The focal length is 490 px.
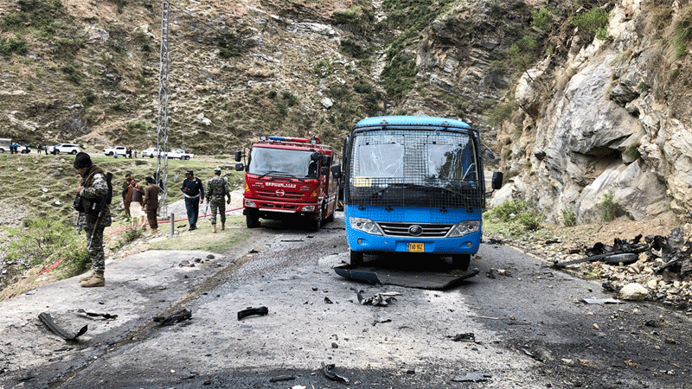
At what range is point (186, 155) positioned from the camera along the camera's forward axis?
1886 inches

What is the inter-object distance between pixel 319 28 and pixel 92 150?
128 feet

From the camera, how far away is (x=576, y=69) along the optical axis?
18.9 m

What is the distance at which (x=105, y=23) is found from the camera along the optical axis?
2409 inches

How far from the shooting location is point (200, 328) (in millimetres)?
5500

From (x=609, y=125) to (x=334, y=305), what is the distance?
1169 centimetres

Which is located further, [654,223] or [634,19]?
[634,19]

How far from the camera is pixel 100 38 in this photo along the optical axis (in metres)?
59.3

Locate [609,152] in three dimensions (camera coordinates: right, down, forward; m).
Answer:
(7.99, -1.27, 14.93)

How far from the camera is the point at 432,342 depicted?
5.10 m

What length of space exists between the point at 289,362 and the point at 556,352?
263 centimetres

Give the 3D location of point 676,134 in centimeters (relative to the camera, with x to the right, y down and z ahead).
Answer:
(724, -131, 1077)

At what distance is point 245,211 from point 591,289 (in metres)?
10.3

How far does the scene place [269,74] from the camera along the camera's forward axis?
209 feet

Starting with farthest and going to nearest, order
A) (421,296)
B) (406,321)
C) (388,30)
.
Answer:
(388,30) > (421,296) > (406,321)

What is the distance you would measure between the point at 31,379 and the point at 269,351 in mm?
2068

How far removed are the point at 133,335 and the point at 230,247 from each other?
6317 millimetres

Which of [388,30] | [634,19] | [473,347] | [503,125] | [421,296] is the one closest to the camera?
[473,347]

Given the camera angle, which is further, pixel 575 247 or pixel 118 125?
pixel 118 125

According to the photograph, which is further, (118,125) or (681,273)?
(118,125)

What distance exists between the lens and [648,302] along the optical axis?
7.06 m

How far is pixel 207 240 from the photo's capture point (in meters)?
12.3

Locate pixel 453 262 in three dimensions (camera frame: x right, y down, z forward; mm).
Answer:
(1966, 1239, 8984)
